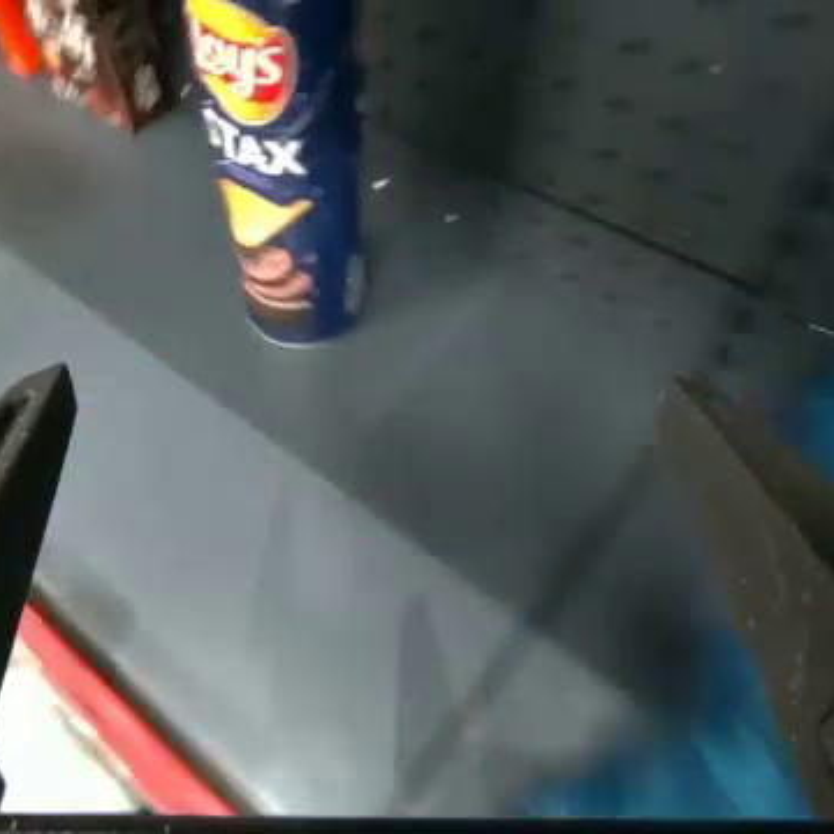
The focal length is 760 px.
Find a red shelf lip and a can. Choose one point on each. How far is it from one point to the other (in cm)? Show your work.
Red shelf lip: pixel (167, 779), depth ~ 30.5 cm
Can: pixel (269, 45), depth ~ 26.1 cm
Offset in the image plane ~ 28.0 cm
Depth offset = 30.5 - 26.1 = 4.4 cm
Distance = sqrt(offset in the image plane**2 + depth offset**2) = sqrt(28.0**2 + 4.4**2) = 28.3 cm
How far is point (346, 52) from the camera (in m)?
0.279
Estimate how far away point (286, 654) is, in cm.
31.6
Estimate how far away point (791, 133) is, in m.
0.281
